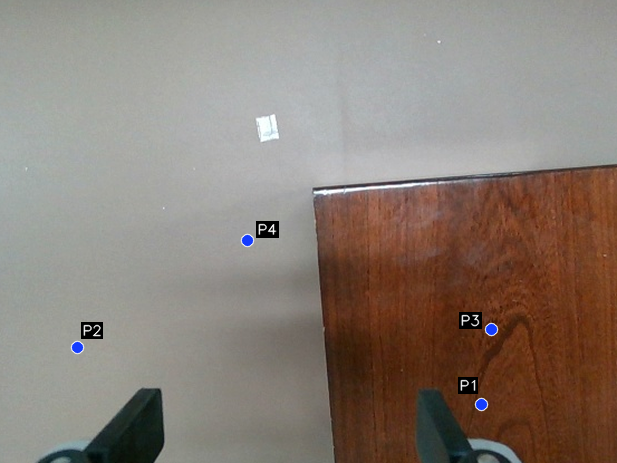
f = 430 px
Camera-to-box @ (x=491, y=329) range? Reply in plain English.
The box @ (x=491, y=329) sits 34.1 cm from the camera.
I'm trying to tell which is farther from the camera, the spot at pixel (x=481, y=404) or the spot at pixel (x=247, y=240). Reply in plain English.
Measured from the camera, the farther of the spot at pixel (x=481, y=404) and the spot at pixel (x=247, y=240) is the spot at pixel (x=247, y=240).
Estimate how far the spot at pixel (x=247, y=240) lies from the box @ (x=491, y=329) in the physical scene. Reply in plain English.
In the real scene, the box @ (x=491, y=329) and the spot at pixel (x=247, y=240) are separated by 31.6 cm, point to point.
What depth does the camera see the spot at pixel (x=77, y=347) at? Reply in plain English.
The depth of the spot at pixel (x=77, y=347) is 58.1 cm.
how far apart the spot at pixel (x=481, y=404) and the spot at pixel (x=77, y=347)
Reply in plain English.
Taking depth into account, the spot at pixel (x=481, y=404) and the spot at pixel (x=77, y=347) are 51.1 cm apart.
